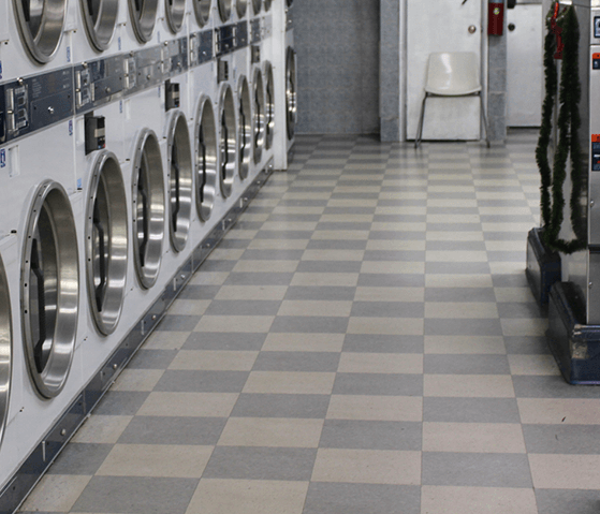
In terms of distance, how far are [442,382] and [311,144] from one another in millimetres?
6789

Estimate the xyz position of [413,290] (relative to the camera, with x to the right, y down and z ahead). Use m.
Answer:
(0.57, 0.16, 5.61)

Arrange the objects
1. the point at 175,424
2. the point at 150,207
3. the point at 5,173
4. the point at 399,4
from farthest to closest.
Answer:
the point at 399,4, the point at 150,207, the point at 175,424, the point at 5,173

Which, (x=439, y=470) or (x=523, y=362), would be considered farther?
(x=523, y=362)

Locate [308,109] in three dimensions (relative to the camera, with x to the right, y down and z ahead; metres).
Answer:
(0.09, -1.52, 11.55)

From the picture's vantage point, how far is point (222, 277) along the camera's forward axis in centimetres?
592

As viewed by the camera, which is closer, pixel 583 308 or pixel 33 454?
pixel 33 454

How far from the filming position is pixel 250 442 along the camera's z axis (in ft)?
12.3

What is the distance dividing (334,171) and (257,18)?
5.33 ft

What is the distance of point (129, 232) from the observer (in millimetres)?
4454

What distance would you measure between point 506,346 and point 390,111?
253 inches

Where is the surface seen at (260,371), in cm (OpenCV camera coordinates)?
(-16, 46, 446)

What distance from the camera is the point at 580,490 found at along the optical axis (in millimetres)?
3362

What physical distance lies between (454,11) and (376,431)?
7.56 m

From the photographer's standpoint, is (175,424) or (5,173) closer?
(5,173)

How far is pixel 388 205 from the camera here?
7.77m

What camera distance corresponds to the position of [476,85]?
10691mm

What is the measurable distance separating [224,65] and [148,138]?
1880mm

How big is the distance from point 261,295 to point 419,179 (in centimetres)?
348

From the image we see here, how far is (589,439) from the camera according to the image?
3.74 m

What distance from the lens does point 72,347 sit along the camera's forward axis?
3.70 meters

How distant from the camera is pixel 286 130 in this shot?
31.2ft

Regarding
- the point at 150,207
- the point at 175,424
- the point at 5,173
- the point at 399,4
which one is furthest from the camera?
the point at 399,4
